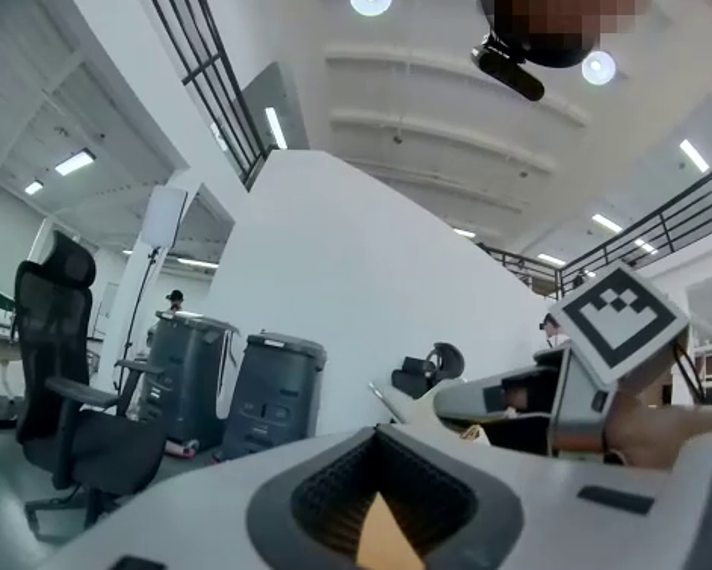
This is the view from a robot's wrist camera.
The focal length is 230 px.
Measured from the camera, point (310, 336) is 2.27 meters away.
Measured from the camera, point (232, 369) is 1.82 meters away.
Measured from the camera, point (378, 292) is 2.44 meters away.
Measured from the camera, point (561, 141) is 3.76 meters away.
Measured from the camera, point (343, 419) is 1.99 meters away.
